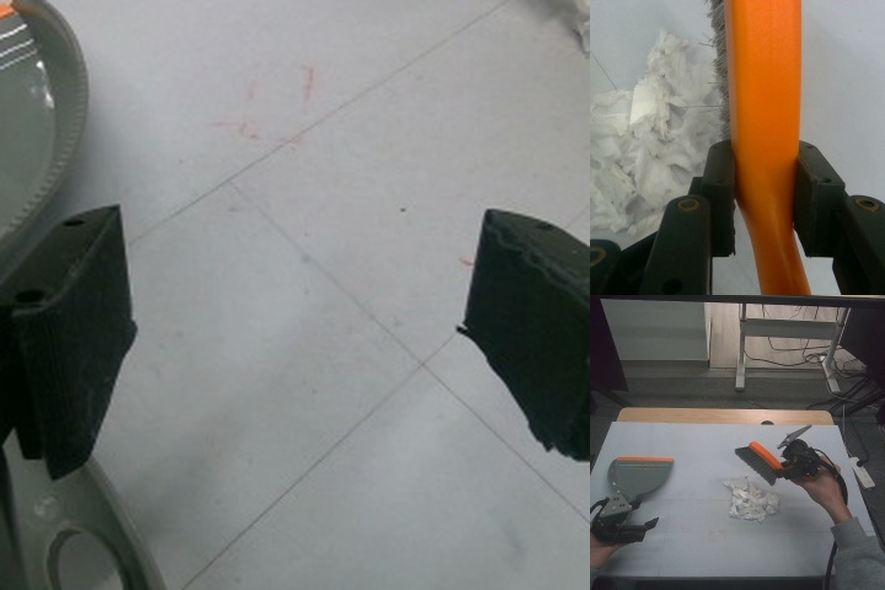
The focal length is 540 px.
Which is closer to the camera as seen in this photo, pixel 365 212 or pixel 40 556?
pixel 40 556

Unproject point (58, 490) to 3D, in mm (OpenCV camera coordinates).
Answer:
(-62, 51, 135)

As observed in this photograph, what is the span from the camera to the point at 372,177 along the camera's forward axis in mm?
197

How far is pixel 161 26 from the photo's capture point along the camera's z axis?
0.23m

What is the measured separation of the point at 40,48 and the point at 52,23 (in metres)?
0.01

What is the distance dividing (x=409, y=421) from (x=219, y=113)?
0.14 meters

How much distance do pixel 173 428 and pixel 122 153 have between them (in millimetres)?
107

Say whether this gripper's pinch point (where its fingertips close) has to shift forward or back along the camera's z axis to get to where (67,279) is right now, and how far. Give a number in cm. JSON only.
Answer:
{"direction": "back", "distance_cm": 2.8}

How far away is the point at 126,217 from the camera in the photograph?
0.18 m

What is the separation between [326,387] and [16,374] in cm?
9.7

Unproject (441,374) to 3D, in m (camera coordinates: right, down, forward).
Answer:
(0.043, 0.024, 0.162)

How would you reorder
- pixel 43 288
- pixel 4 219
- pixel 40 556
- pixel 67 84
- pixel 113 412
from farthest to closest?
pixel 67 84 → pixel 4 219 → pixel 113 412 → pixel 40 556 → pixel 43 288

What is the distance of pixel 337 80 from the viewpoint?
0.22 metres

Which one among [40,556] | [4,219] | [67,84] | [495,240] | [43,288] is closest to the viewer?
[43,288]

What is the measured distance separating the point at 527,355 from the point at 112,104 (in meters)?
0.18

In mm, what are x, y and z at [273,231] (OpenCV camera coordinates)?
(-7, -21, 183)

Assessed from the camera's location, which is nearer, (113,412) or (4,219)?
(113,412)

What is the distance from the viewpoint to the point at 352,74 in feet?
0.73

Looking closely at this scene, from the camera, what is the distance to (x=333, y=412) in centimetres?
15.4

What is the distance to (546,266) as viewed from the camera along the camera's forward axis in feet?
0.29

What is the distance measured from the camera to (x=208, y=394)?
0.15 meters

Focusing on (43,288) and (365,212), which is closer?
(43,288)

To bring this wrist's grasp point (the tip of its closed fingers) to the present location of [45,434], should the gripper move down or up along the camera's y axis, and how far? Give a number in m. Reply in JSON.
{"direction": "down", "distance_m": 0.026}

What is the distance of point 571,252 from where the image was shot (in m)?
0.09

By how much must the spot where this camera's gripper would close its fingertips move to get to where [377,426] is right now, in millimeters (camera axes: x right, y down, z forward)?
(24, 42, 45)

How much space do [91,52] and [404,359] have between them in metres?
0.18

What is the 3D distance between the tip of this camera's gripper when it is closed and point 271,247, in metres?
0.07
